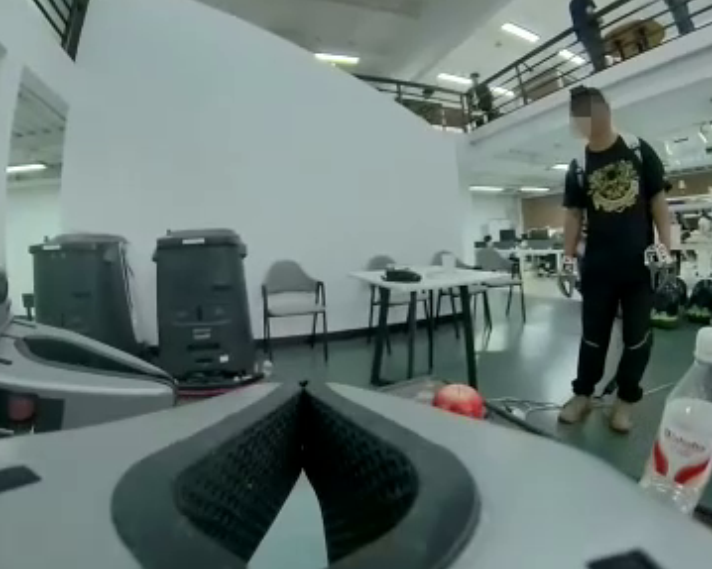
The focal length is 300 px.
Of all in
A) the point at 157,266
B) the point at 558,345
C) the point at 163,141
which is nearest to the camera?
the point at 157,266

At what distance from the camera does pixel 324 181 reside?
8.396ft

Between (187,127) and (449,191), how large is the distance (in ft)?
8.930

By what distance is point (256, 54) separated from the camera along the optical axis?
212.9 centimetres

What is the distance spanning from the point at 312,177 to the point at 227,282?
1.304 m

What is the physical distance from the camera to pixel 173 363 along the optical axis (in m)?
1.644

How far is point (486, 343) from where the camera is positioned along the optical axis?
8.670 feet

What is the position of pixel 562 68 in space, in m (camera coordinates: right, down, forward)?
(3.410, -3.182, 3.612)

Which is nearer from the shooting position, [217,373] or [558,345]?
[217,373]

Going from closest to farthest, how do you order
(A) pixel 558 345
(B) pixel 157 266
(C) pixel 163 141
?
(B) pixel 157 266, (C) pixel 163 141, (A) pixel 558 345

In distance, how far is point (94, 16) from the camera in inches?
58.17

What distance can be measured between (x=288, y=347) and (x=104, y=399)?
99.73 inches

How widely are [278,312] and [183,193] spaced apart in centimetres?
125.0

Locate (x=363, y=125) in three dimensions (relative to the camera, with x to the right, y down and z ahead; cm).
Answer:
(11.4, -151.8, 265.0)

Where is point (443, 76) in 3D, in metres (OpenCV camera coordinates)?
(2.464, -5.266, 6.643)

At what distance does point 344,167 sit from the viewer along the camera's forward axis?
2621 millimetres

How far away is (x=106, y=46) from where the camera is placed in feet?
5.249

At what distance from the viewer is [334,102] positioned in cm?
249.1

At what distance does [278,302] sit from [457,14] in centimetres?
612.3

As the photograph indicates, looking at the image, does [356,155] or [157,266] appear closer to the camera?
[157,266]

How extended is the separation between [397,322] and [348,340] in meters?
0.520

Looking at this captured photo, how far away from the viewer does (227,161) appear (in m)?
2.196

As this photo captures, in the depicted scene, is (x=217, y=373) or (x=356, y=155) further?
(x=356, y=155)
